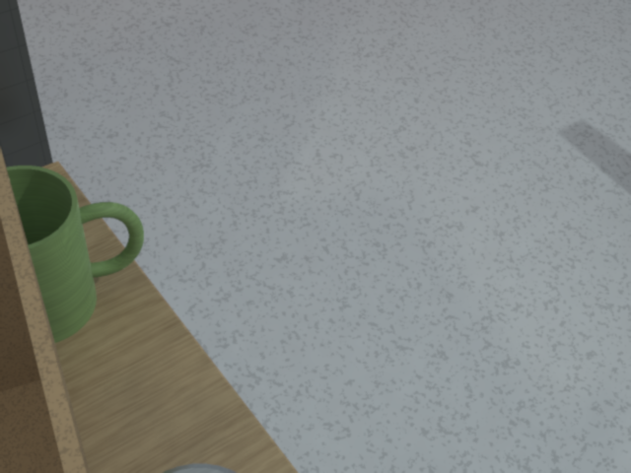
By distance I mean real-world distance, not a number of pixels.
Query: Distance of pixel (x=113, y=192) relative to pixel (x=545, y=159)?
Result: 102.8 cm
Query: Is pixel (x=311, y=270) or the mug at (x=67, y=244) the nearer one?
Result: the mug at (x=67, y=244)
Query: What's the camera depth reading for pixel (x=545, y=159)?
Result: 209.2 cm
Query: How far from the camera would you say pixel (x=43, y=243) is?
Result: 48.7 cm
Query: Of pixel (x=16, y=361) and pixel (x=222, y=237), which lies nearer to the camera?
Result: pixel (x=16, y=361)
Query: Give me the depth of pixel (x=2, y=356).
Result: 50.0 cm
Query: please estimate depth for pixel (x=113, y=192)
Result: 192.3 cm
